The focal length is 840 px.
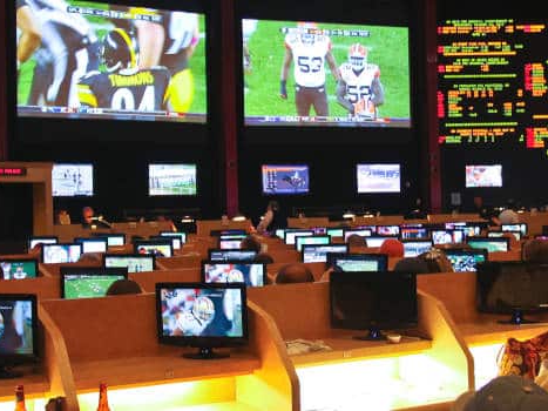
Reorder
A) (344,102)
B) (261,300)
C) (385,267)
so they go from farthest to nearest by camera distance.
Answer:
(344,102) → (385,267) → (261,300)

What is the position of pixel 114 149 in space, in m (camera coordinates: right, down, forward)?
(-3.76, -1.31, 19.84)

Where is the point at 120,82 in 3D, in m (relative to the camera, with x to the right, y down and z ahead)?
(-3.43, -2.73, 18.79)

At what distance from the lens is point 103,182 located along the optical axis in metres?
19.6

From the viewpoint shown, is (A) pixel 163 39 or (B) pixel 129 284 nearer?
(B) pixel 129 284

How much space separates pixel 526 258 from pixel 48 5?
14479mm

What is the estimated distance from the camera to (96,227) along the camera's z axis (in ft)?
47.8

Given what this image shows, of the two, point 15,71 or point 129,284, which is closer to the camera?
point 129,284

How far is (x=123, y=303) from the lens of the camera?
14.9 feet

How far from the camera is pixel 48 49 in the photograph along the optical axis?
710 inches

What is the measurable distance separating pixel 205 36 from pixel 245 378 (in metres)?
16.5

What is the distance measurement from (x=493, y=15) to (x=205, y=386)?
19.3m

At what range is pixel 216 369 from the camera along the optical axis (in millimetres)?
4310

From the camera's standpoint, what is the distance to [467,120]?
68.3 feet

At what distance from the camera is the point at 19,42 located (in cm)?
1782

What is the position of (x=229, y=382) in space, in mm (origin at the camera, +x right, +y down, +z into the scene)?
(-250, 991, 4736)

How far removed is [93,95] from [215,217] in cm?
424

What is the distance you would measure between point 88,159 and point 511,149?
429 inches

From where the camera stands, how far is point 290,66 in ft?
68.0

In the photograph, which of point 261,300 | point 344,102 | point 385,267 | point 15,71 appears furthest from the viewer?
point 344,102

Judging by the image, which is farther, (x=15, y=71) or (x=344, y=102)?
(x=344, y=102)

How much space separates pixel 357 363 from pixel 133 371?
1.52 meters

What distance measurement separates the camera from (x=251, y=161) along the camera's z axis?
21.4 meters
